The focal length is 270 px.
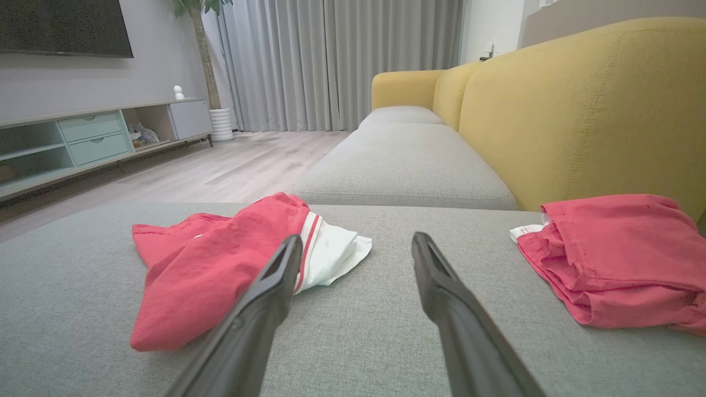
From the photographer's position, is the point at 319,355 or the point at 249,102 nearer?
the point at 319,355

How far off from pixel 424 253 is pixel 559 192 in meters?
0.620

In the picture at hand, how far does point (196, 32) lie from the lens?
2.797m

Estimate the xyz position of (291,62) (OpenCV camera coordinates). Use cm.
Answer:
(-79.5, -204.2, 346.1)

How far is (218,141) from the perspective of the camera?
3.202 meters

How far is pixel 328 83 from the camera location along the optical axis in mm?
3507

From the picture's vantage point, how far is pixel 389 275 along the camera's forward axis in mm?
278

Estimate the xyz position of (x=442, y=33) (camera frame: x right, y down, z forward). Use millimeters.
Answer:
(1032, -2174, 3105)

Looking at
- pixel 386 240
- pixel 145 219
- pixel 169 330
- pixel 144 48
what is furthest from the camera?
pixel 144 48

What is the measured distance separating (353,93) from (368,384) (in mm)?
3773

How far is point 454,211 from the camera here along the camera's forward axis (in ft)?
1.440

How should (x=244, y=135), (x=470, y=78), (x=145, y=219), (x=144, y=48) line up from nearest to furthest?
(x=145, y=219), (x=470, y=78), (x=144, y=48), (x=244, y=135)

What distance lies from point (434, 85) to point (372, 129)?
1.598m

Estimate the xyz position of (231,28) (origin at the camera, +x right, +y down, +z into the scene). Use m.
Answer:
(-1.547, -2.455, 3.386)

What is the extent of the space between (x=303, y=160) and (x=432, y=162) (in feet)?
5.563

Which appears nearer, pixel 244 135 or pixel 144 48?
pixel 144 48

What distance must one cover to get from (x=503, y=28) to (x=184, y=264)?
7.378ft

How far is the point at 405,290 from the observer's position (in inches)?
10.17

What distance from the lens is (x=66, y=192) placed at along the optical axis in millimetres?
1773

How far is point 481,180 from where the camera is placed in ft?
2.105

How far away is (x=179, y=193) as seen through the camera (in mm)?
1659

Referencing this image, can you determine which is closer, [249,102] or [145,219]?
[145,219]

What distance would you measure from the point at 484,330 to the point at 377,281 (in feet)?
0.687
